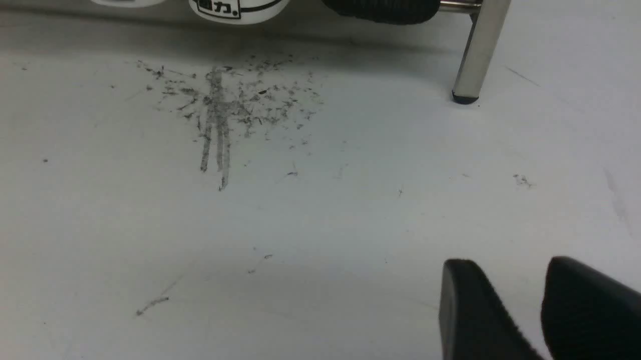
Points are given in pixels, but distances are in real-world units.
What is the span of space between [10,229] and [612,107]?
45.0 centimetres

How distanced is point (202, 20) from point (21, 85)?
0.176 m

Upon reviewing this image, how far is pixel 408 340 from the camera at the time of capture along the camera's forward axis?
0.719 feet

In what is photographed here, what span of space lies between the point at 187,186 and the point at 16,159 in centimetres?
11.5

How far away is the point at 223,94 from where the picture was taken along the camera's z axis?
0.366 meters

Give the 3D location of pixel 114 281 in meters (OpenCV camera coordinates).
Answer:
(-0.111, 0.048, 0.236)

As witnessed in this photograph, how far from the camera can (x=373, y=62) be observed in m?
0.416

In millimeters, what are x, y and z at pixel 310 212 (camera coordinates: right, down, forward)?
(-12, 15, 278)

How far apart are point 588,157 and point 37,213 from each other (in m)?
0.366

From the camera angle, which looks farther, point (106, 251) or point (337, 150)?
point (337, 150)

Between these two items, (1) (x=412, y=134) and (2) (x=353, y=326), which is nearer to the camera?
(2) (x=353, y=326)

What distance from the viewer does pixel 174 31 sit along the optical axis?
0.435 m

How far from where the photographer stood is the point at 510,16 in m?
0.516

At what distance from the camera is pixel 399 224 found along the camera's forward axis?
0.274m

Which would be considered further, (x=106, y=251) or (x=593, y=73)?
(x=593, y=73)

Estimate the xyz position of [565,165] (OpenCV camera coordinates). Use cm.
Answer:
(16.8, -1.6, 32.5)

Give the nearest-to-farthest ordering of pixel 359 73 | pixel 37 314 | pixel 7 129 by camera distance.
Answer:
pixel 37 314
pixel 7 129
pixel 359 73

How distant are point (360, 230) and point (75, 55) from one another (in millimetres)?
300

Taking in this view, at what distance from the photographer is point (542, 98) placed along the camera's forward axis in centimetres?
38.8

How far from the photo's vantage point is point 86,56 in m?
0.391

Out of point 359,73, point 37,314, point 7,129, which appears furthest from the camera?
point 359,73

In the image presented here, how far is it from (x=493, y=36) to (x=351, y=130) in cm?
12.1

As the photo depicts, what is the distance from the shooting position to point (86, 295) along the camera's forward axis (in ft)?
0.751
